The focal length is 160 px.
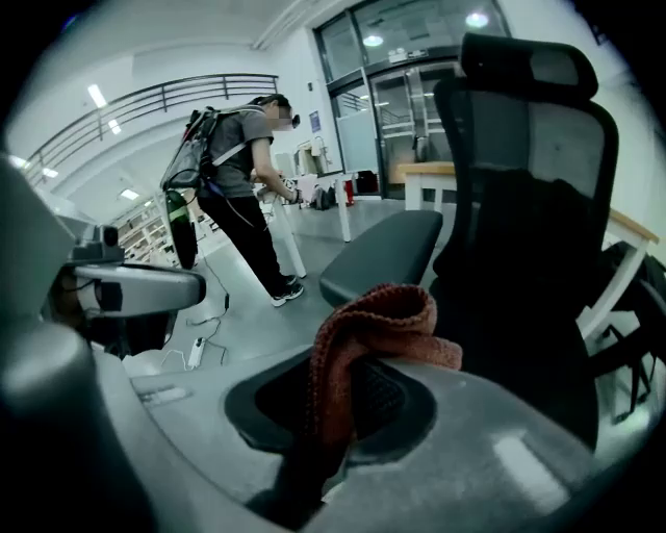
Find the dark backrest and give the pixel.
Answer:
(519, 198)

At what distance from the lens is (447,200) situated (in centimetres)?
228.7

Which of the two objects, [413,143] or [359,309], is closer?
[359,309]

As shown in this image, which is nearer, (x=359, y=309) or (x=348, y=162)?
(x=359, y=309)

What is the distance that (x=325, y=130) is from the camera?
2.605 meters

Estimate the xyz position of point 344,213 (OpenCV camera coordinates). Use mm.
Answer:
(109, -560, 1539)

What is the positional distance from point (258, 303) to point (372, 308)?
4.226 feet

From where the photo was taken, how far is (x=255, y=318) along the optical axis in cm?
106.0

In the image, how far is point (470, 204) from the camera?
0.281 m

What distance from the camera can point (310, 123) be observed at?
265.8 cm

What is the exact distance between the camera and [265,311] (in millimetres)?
1093

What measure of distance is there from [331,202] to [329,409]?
3.547 meters

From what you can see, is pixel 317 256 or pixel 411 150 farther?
pixel 411 150

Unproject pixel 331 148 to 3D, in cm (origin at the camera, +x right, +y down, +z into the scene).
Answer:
(-5.6, -249.5, 278.5)

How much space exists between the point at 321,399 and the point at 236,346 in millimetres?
1094

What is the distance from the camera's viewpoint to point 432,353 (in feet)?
0.245

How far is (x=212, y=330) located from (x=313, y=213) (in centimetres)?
266.7

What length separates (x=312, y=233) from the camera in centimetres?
216.9
